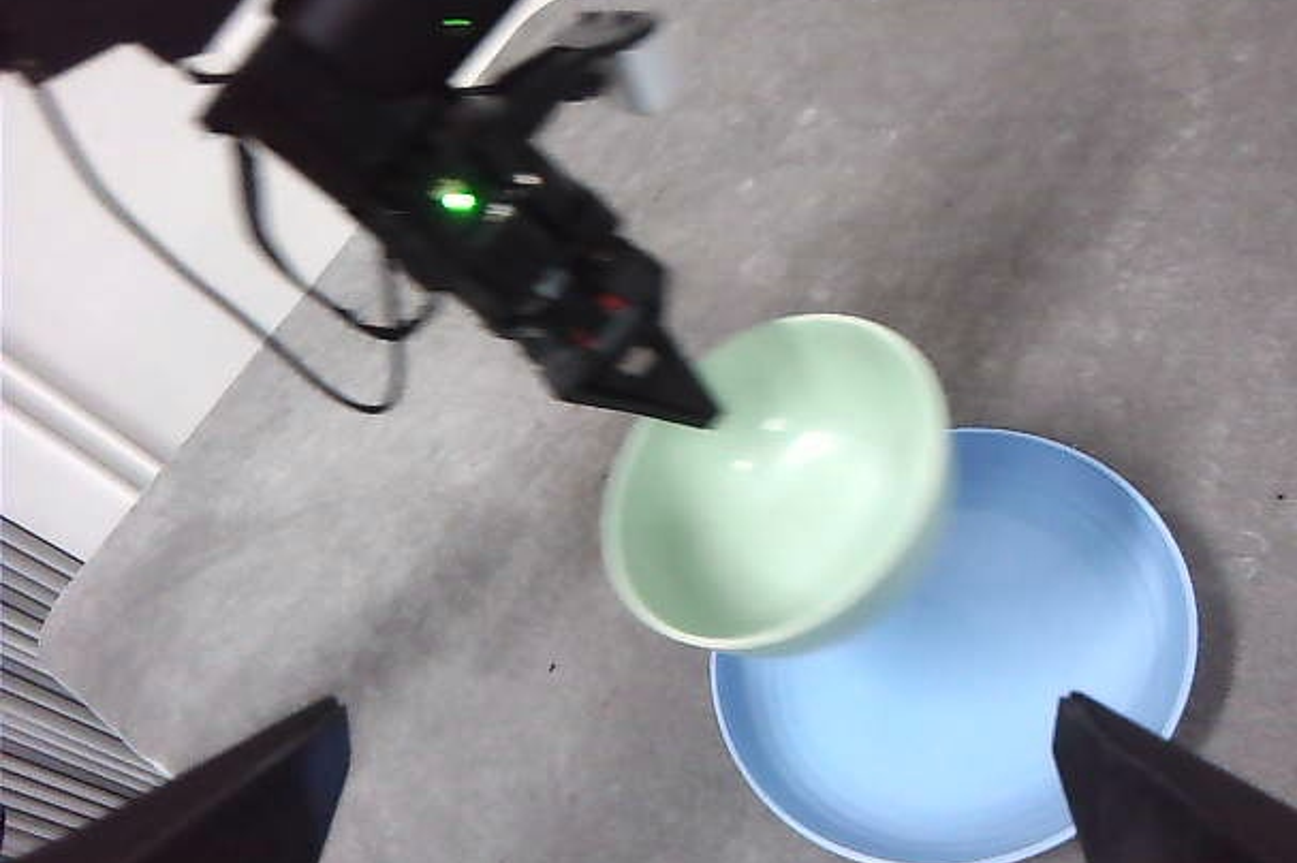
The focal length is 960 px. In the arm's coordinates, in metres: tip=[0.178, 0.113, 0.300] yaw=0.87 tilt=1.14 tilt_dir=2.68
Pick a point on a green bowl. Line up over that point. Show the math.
Green bowl: pixel (783, 479)
Where the gripper would land: below the image
Offset right in the image ≈ -0.060 m
Offset up in the image ≈ 0.218 m
Image right, in the arm's axes = (cos(yaw), sin(yaw)) = (cos(0.87), sin(0.87)) = (0.645, 0.764)
Image up, in the arm's axes = (-sin(yaw), cos(yaw)) = (-0.764, 0.645)
Move = offset right · image right + offset up · image up = -0.060 · (0.645, 0.764) + 0.218 · (-0.764, 0.645) = (-0.205, 0.095) m
Goal = tip + move = (0.178, 0.113) + (-0.205, 0.095) = (-0.027, 0.208) m
Distance to move = √((-0.205)² + 0.095²) = 0.226 m
Lined up before moving (within 0.02 m)? 0.226 ≥ 0.02, so no
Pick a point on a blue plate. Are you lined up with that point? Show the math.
Blue plate: pixel (986, 691)
Where the gripper would land: below the image
Offset right in the image ≈ -0.005 m
Offset up in the image ≈ 0.138 m
Image right, in the arm's axes = (cos(yaw), sin(yaw)) = (cos(0.87), sin(0.87)) = (0.645, 0.764)
Image up, in the arm's axes = (-sin(yaw), cos(yaw)) = (-0.764, 0.645)
Move = offset right · image right + offset up · image up = -0.005 · (0.645, 0.764) + 0.138 · (-0.764, 0.645) = (-0.109, 0.085) m
Goal = tip + move = (0.178, 0.113) + (-0.109, 0.085) = (0.069, 0.198) m
Distance to move = √((-0.109)² + 0.085²) = 0.138 m
Lined up (within 0.02 m)? 0.138 ≥ 0.02, so no
